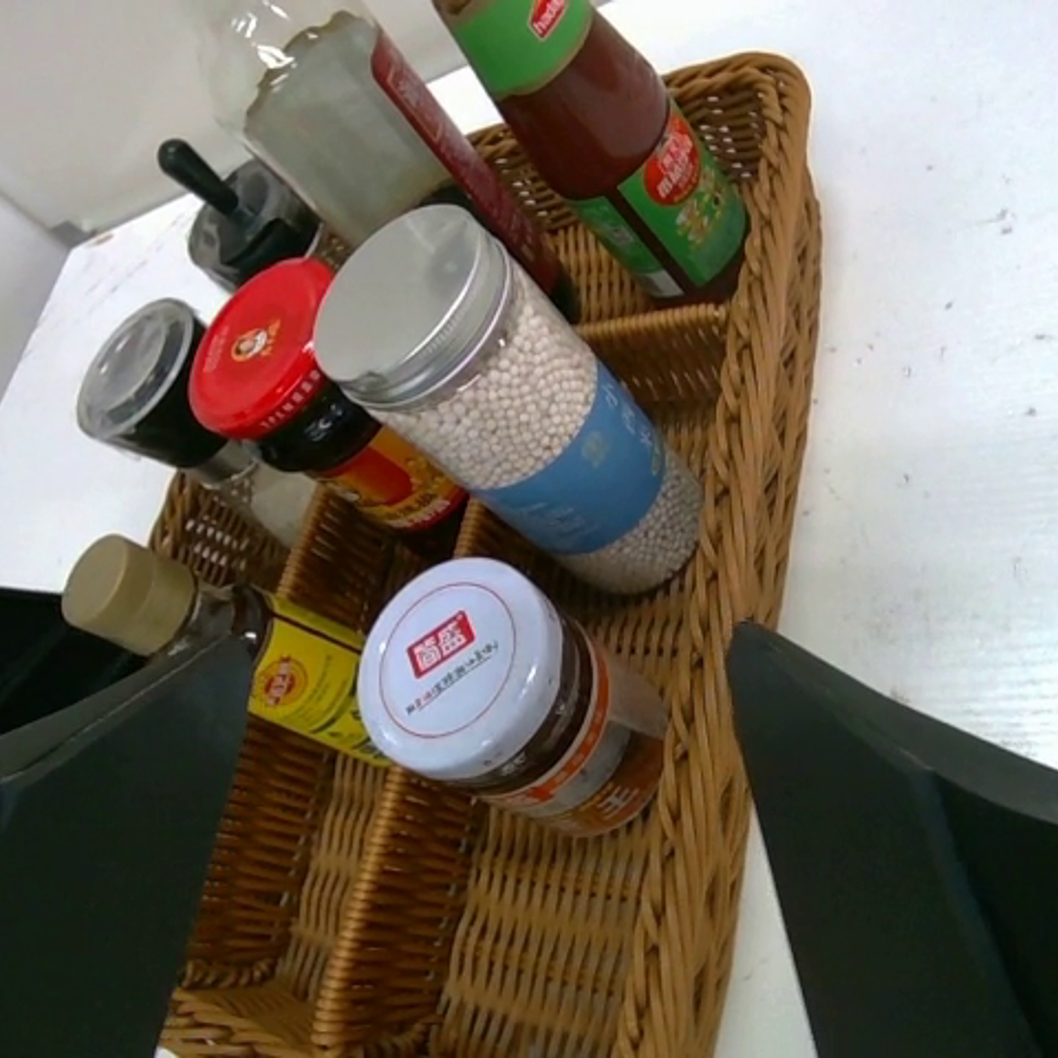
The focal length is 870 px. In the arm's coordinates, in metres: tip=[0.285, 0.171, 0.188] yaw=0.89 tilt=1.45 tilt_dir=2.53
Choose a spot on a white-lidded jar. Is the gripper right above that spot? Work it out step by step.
White-lidded jar: at (490, 693)
Spot straight below the gripper: (711, 791)
Gap right in the picture ≈ -0.041 m
Gap up in the picture ≈ 0.022 m
Picture right, in the arm's axes = (cos(yaw), sin(yaw)) = (cos(0.89), sin(0.89)) = (0.629, 0.777)
Picture up, in the arm's axes = (-sin(yaw), cos(yaw)) = (-0.777, 0.629)
Move = gap right × picture right + gap up × picture up = -0.041 × (0.629, 0.777) + 0.022 × (-0.777, 0.629) = (-0.043, -0.018) m
Target = tip + move = (0.285, 0.171) + (-0.043, -0.018) = (0.242, 0.153) m
Length of the move = √((-0.043)² + (-0.018)²) = 0.047 m
Lined up (within 0.02 m)? 0.047 ≥ 0.02, so no
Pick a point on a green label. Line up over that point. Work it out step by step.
Green label: at (519, 42)
Spot straight below the gripper: (711, 791)
Gap right in the picture ≈ 0.005 m (as if seen from straight overhead; perspective puts the point's pixel left of the landing spot)
Gap up in the picture ≈ 0.204 m
Picture right, in the arm's axes = (cos(yaw), sin(yaw)) = (cos(0.89), sin(0.89)) = (0.629, 0.777)
Picture up, in the arm's axes = (-sin(yaw), cos(yaw)) = (-0.777, 0.629)
Move = gap right × picture right + gap up × picture up = 0.005 × (0.629, 0.777) + 0.204 × (-0.777, 0.629) = (-0.155, 0.132) m
Target = tip + move = (0.285, 0.171) + (-0.155, 0.132) = (0.130, 0.303) m
Length of the move = √((-0.155)² + 0.132²) = 0.204 m
Lined up to begin with (within 0.02 m)? 0.204 ≥ 0.02, so no
